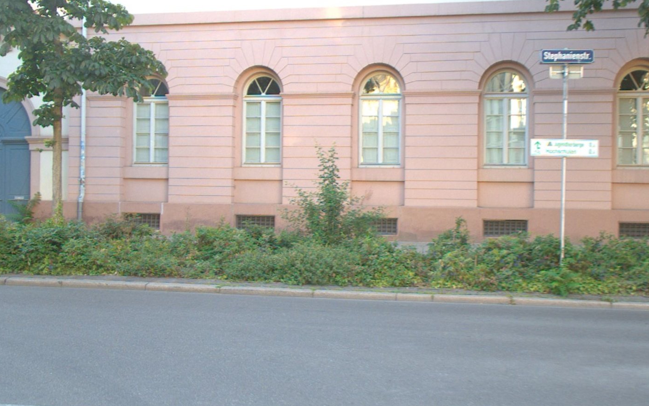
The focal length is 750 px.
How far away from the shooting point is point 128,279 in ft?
39.9

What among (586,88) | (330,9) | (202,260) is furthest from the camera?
(330,9)

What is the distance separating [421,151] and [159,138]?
705 centimetres

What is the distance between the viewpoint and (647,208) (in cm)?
1659

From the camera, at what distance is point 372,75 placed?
18.6 metres

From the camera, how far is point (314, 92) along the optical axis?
1848 centimetres

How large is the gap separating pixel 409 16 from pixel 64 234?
9369 millimetres

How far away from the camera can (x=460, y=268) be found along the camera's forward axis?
11.8 metres

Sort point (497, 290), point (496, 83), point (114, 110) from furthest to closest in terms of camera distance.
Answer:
point (496, 83) → point (114, 110) → point (497, 290)

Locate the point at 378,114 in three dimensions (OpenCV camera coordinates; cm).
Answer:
(137, -213, 1875)

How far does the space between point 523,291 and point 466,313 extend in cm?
209

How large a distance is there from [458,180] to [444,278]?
6439 millimetres

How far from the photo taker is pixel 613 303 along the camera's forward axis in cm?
1052

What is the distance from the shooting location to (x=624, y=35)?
55.6 feet

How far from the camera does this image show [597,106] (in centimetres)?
1710

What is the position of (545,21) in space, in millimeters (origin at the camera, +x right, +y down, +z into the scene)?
(5184, -4069, 17325)

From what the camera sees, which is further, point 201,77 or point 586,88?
point 201,77

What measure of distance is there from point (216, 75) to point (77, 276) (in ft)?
26.3

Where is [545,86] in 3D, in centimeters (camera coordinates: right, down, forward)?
(517, -260, 1731)

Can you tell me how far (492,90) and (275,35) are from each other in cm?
555

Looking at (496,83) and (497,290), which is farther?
(496,83)

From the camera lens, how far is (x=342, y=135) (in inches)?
726
